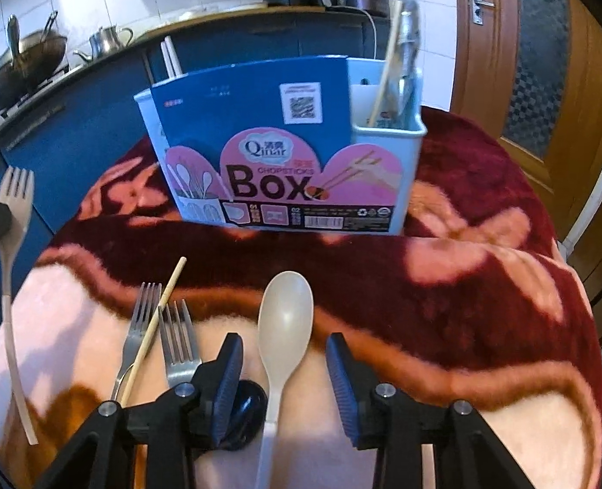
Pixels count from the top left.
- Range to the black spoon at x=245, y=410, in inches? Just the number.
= 3.9
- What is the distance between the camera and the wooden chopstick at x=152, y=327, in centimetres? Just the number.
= 14.1
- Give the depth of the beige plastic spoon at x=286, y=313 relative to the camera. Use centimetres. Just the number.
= 13.5
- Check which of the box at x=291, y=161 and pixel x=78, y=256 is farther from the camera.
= pixel x=78, y=256
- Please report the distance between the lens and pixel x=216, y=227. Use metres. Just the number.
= 0.201
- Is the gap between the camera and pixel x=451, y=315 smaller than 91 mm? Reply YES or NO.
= NO
